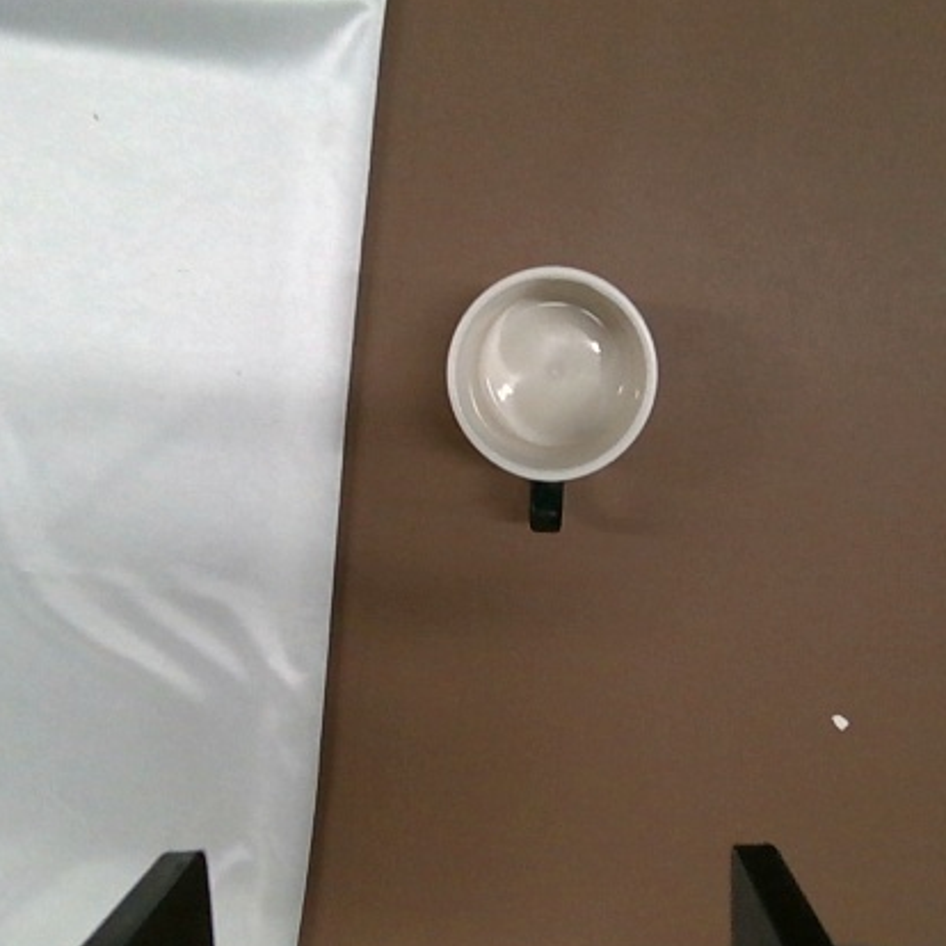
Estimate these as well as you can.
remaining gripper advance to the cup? Around 33.2 centimetres
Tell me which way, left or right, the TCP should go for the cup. Right
